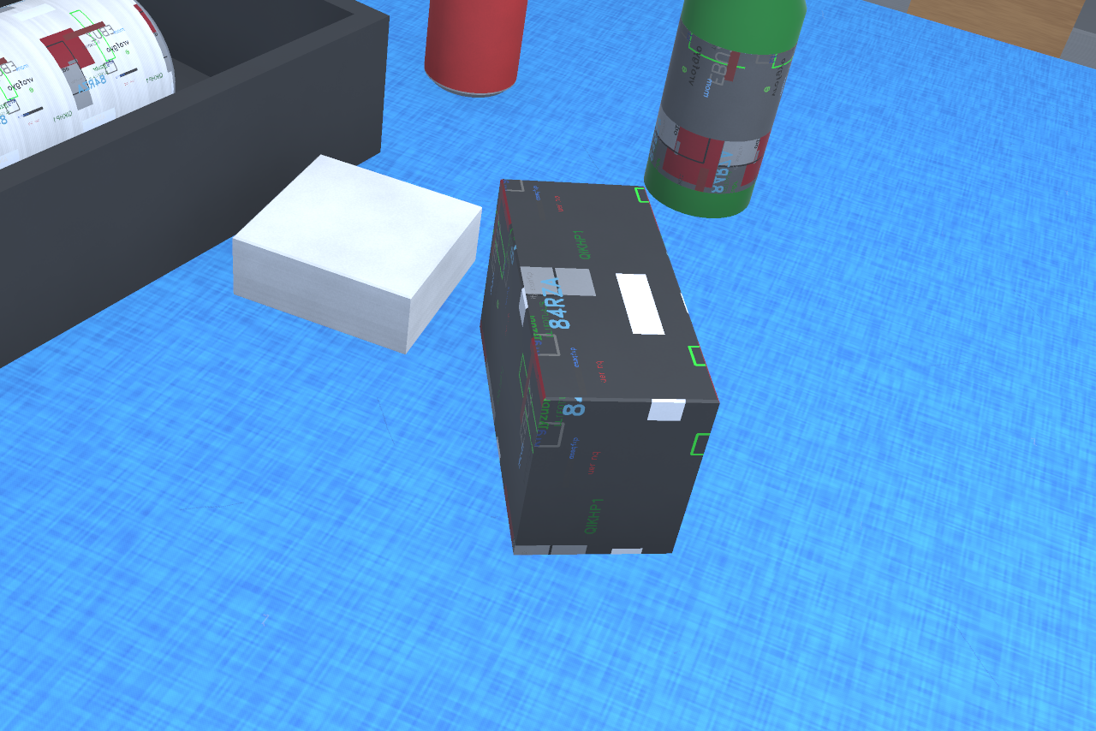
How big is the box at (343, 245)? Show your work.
True size ~ 9.0 cm
Edge pixels: (256, 215), (455, 285)
Apparent size = sqrt((455 - 256)**2 + (285 - 215)**2) = 211 px
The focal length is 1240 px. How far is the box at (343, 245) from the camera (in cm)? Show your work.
Distance from the camera = focal length * true size / apparent size = 1240 * 9.0 / 211 = 52.9 cm
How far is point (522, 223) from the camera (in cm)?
46.7
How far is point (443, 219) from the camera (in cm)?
54.2
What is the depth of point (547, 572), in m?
0.440
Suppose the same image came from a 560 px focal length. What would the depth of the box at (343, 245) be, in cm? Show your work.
Distance from the camera = focal length * true size / apparent size = 560 * 9.0 / 211 = 23.9 cm
